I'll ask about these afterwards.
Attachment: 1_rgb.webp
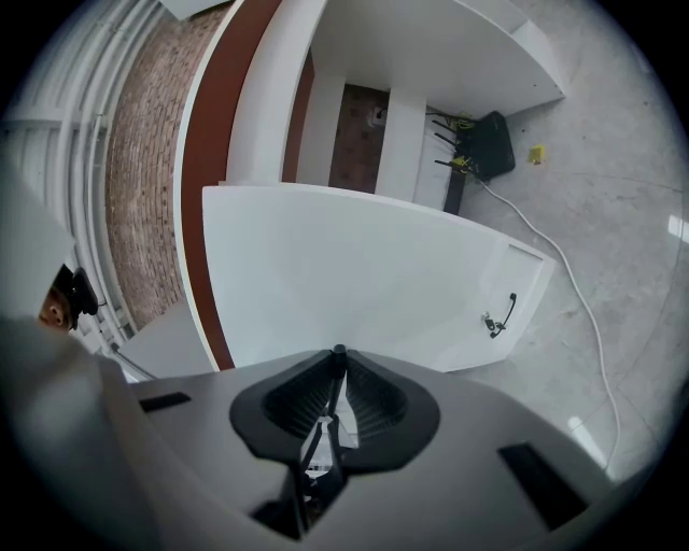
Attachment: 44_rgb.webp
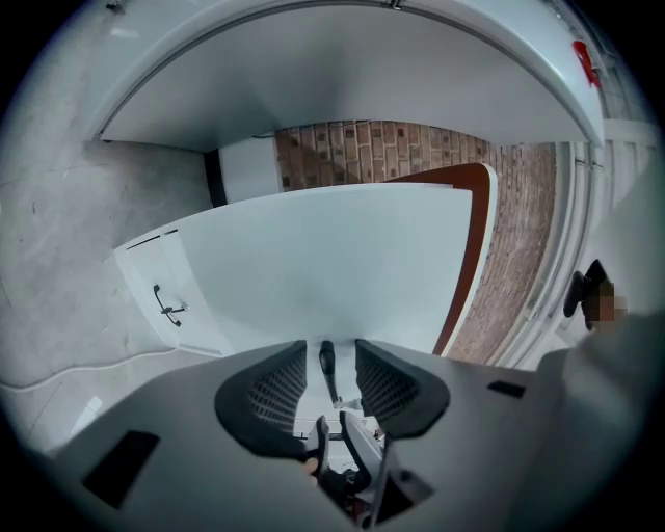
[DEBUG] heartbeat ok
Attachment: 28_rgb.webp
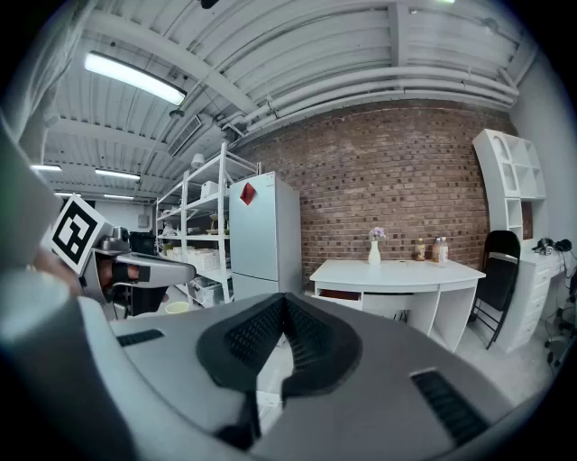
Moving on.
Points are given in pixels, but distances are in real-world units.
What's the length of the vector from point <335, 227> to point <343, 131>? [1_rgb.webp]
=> About 62.2 centimetres.
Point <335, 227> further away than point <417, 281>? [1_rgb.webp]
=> No.
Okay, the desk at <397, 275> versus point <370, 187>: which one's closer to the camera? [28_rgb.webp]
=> The desk at <397, 275>.
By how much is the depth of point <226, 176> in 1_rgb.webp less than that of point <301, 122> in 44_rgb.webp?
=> 32.7 centimetres.
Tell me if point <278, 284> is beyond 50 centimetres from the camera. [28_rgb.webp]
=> Yes.
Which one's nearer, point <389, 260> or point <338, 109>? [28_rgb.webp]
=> Point <389, 260>.
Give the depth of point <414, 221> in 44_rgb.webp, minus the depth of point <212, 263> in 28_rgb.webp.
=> -140.6 centimetres.
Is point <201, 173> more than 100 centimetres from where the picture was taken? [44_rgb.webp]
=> No.
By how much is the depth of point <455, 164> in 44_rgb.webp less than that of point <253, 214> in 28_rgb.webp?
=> 50.6 centimetres.
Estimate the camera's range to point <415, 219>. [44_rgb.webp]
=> About 7.9 centimetres.
